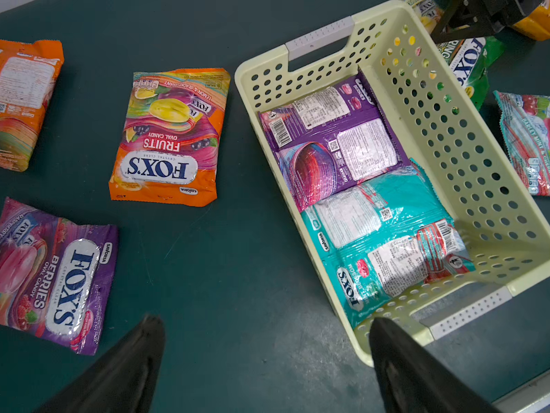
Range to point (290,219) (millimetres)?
In this image, the depth of point (290,219) is roughly 296 mm.

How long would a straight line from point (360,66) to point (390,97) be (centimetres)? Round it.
Measured in 3D, the distance from point (360,66) to point (390,97) is 6 cm.

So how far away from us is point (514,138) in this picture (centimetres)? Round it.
Relative to the camera, point (514,138) sits at a depth of 30 cm.

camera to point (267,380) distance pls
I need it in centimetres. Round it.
The camera is separated from point (267,380) by 27 cm.

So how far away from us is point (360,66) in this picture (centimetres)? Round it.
Point (360,66) lies at roughly 32 cm from the camera.

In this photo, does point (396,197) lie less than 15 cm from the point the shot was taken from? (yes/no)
no

